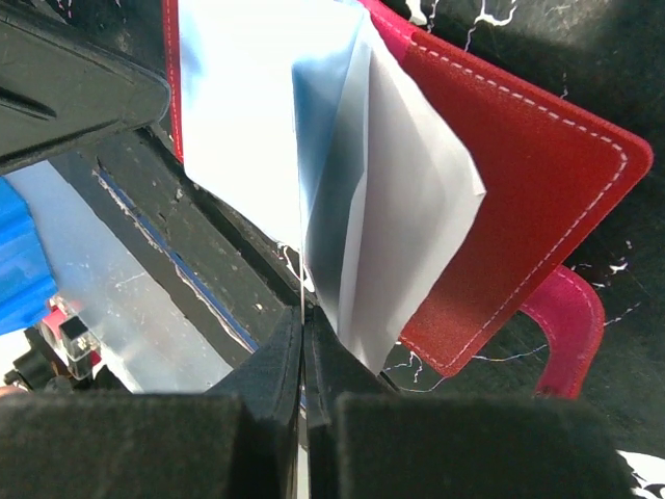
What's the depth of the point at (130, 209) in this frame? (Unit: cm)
About 29.4 centimeters from the camera.
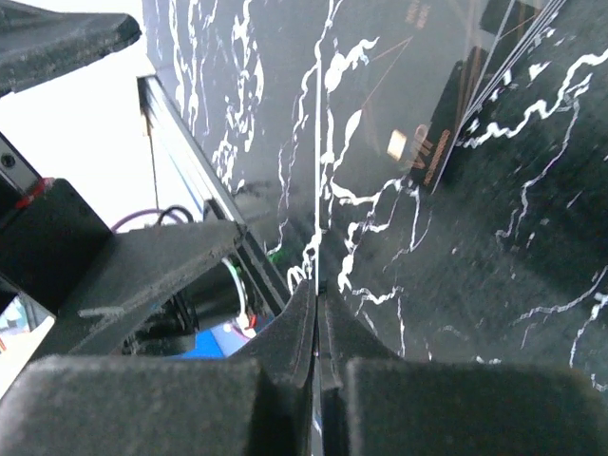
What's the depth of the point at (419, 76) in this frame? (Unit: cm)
About 16.7 centimeters from the camera.
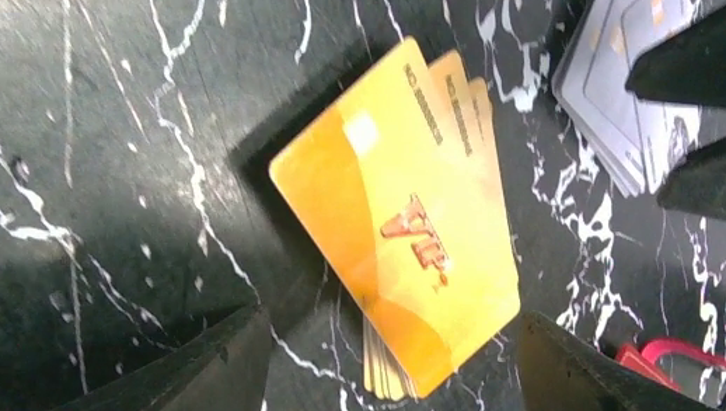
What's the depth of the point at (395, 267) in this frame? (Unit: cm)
About 16.6 centimeters from the camera.
